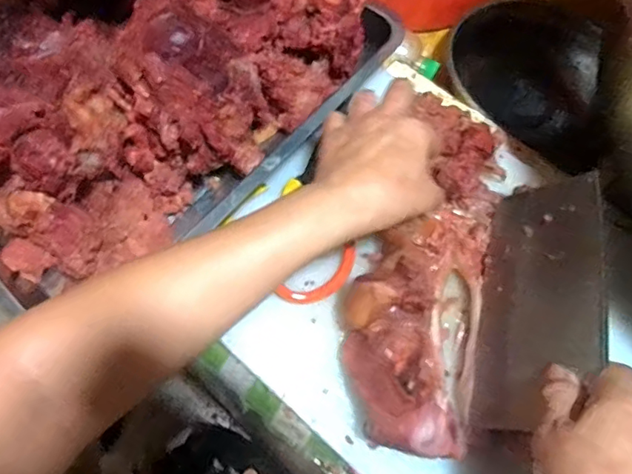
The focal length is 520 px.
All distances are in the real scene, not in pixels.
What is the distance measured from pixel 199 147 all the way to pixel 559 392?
0.284 meters

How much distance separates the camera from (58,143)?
0.347m

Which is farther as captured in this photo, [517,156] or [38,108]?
[517,156]

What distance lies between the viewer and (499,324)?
0.430 m

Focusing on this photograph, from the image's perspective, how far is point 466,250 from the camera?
47.6 centimetres

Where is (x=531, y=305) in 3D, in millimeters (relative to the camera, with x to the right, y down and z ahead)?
(152, 47, 413)

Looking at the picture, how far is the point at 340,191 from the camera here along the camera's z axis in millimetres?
348

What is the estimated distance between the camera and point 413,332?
41.3 cm

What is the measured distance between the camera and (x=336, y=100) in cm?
46.5

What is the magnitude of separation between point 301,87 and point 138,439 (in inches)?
32.19

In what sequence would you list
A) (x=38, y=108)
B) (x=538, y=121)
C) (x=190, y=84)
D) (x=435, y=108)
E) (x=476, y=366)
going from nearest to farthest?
(x=38, y=108), (x=190, y=84), (x=476, y=366), (x=435, y=108), (x=538, y=121)

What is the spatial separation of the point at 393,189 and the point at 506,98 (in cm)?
44.7

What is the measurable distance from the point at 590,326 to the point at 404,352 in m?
0.121

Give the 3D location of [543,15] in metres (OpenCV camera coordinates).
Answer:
(0.284, -0.285, 0.684)

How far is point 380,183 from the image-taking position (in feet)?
1.170

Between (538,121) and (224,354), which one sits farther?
(538,121)

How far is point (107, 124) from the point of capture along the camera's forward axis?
1.321ft

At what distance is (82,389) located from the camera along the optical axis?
26.8 centimetres

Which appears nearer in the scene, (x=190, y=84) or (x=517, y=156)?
(x=190, y=84)

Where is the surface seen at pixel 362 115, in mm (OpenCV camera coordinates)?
(34, -97, 407)

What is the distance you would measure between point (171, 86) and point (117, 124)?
0.226 ft

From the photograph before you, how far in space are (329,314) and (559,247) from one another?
0.179 meters

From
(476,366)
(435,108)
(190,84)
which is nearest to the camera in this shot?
(190,84)
